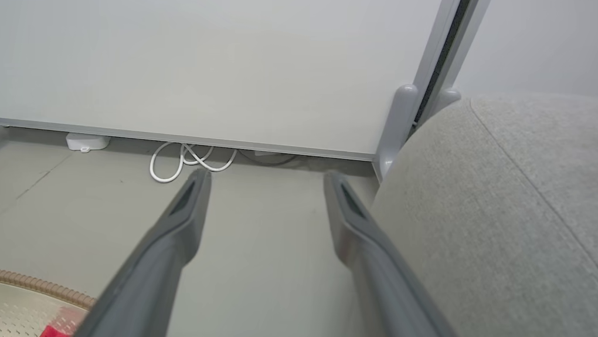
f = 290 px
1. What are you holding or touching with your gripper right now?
The gripper is not holding or touching anything.
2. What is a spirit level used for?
A spirit level is used to check whether a surface is perfectly horizontal or vertical.
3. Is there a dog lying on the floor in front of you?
No, there is no dog on the floor.
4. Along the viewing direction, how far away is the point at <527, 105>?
25.7 cm, roughly.
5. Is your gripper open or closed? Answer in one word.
Open
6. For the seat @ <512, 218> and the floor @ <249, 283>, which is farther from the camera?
The floor is further.
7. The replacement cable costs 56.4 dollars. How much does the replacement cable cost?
56.4 dollars
